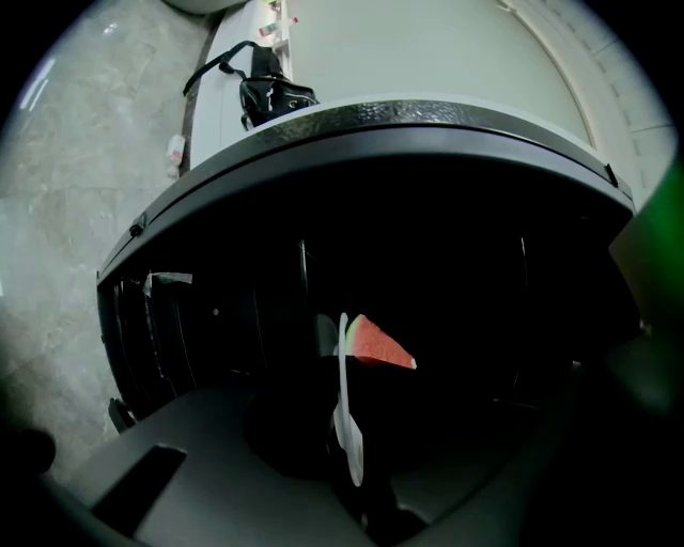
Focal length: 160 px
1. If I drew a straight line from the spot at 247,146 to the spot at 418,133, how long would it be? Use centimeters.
Measured point to point, the spot at 247,146 and the spot at 418,133 are 7.2 cm apart.
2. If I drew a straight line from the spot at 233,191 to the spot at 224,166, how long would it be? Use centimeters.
Measured point to point, the spot at 233,191 and the spot at 224,166 are 1.7 cm apart.
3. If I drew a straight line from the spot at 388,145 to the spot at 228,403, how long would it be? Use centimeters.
Measured point to point, the spot at 388,145 and the spot at 228,403 are 52.5 cm apart.
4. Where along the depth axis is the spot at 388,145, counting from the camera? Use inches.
Seen from the camera, the spot at 388,145 lies at a depth of 1.9 in.
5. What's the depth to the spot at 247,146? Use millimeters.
From the viewpoint of this photo, the spot at 247,146 is 56 mm away.
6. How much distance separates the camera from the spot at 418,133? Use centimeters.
The camera is separated from the spot at 418,133 by 4.6 cm.
